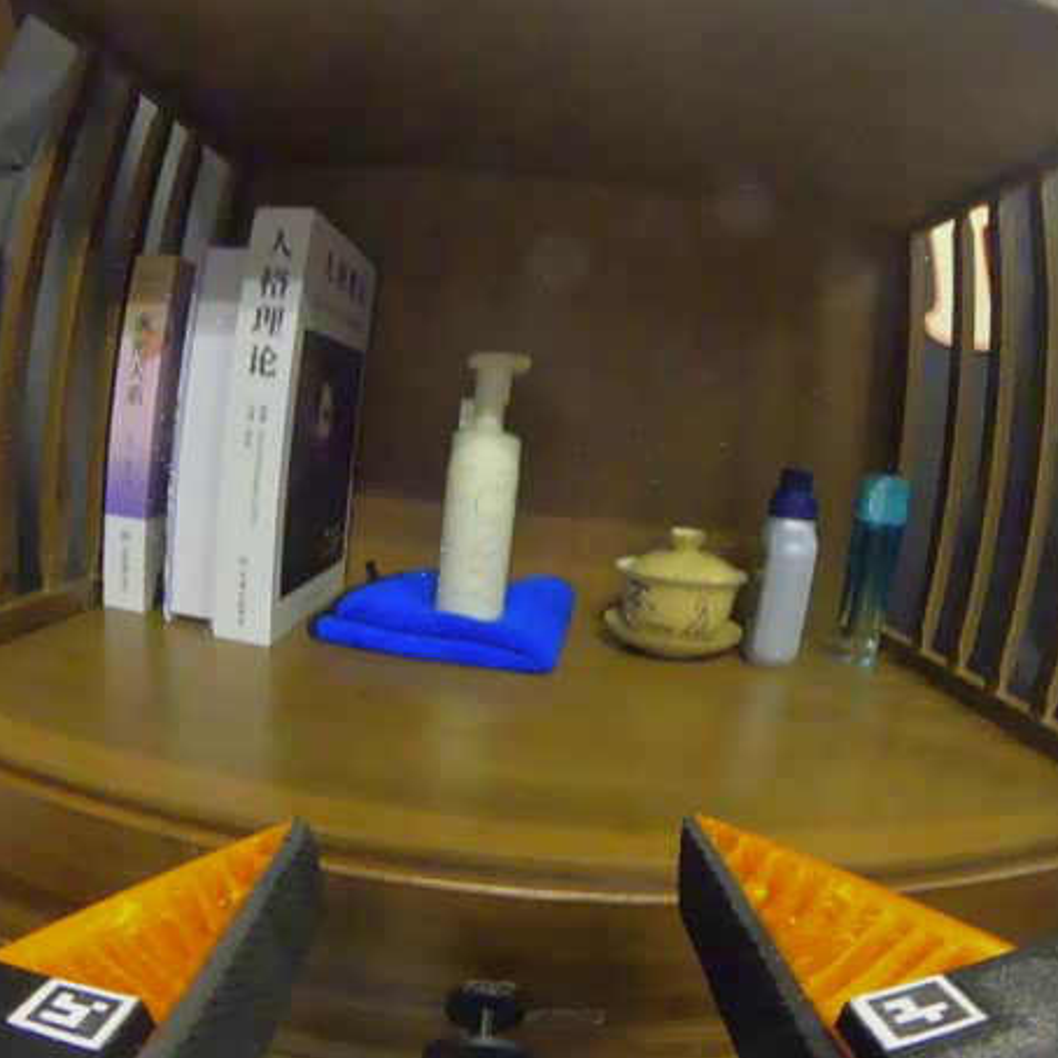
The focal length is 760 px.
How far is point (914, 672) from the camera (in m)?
0.431
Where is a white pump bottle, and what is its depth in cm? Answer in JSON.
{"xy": [483, 453], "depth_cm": 44.7}
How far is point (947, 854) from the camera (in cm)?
21.2
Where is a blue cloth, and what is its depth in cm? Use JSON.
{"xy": [390, 623], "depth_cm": 41.4}
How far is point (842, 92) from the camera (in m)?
0.306
